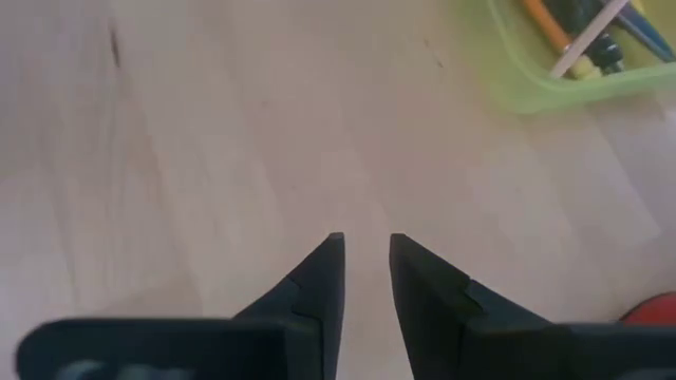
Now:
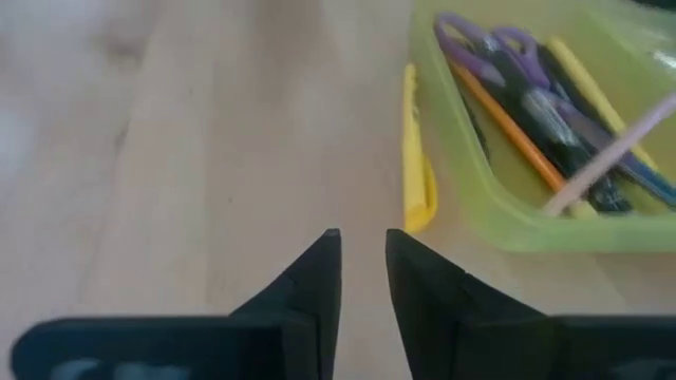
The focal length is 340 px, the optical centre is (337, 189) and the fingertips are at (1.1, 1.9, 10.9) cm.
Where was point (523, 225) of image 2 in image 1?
[538, 89]
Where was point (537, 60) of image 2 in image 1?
out of view
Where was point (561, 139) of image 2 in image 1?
out of view
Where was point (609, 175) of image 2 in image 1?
[607, 28]
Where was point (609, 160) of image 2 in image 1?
[610, 17]
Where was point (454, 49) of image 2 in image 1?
out of view
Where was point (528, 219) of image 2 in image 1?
[544, 83]
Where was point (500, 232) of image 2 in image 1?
[516, 97]
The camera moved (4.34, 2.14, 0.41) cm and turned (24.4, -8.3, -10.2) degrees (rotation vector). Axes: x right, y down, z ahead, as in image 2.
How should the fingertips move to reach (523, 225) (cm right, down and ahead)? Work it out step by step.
Match in image 1: (538, 89)
Lens distortion: small
Without the rotation = (538, 89) rotated by (-24.4, 8.3, 10.2) degrees = (611, 279)
Disparity in x = 611 − 523 = 88 px
Pixels from centre = 611 − 337 = 274 px
Depth = (focal length × move right − pixels from centre × move ahead) / disparity = (340 × 4.34 − 274 × 0.41) / 88 = (1475.6 − 112.34) / 88 = 1363.26 / 88 = 15.5 cm
Right of the camera = (x − centre x) × depth / focal length = (523 − 337) × 15.5 / 340 = 8.5 cm
Down from the camera = (y − centre y) × depth / focal length = (225 − 189) × 15.5 / 340 = 1.6 cm
Offset = (right, down, depth) − fingertips = (8.5, 1.6, 15.5) − (1.1, 1.9, 10.9) = (7.4, -0.3, 4.6) cm
Between the fingers? no
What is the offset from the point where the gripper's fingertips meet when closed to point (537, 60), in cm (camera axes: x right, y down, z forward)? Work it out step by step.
Match in image 1: out of view, so can't triangulate
Depth by eye ≈ 24.2 cm
Right of the camera ≈ 14.4 cm
Down from the camera ≈ -9.3 cm
Offset = (right, down, depth) − fingertips = (14.4, -9.3, 24.2) − (1.1, 1.9, 10.9) = (13.3, -11.2, 13.3) cm
Between the fingers? no
